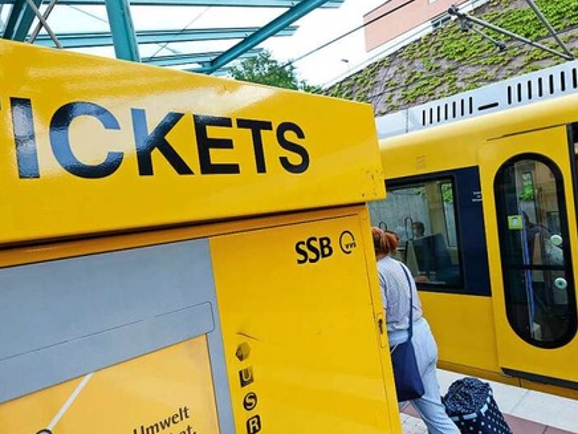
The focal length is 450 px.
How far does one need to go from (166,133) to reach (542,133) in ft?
11.8

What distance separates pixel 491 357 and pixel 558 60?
31.0 ft

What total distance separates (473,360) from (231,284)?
12.6 ft

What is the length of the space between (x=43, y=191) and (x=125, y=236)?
0.59 feet

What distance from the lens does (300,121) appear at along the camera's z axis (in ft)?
3.89

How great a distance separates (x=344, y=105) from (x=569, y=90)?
3.58 metres

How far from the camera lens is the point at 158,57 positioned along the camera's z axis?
7286 mm

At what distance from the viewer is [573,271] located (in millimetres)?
3476

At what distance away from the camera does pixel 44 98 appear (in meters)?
0.77

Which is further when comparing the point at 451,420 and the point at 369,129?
the point at 451,420

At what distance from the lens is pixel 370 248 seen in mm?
1462

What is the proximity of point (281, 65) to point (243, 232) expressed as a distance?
7.55 m

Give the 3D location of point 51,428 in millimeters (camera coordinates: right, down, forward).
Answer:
(-401, 357, 778)

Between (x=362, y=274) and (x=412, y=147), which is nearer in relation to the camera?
(x=362, y=274)

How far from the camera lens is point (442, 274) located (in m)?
4.46

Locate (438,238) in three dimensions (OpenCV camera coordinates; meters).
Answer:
(1.54, 0.22, 4.54)

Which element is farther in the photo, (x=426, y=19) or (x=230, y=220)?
(x=426, y=19)

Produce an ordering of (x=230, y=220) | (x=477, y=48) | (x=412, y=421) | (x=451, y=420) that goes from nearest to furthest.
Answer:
(x=230, y=220) < (x=451, y=420) < (x=412, y=421) < (x=477, y=48)

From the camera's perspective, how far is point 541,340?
3670 millimetres

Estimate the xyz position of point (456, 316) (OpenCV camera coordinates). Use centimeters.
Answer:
(164, 97, 427)

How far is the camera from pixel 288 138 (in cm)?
114

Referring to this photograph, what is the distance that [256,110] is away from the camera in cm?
110

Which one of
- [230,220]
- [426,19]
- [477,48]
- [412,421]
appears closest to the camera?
[230,220]
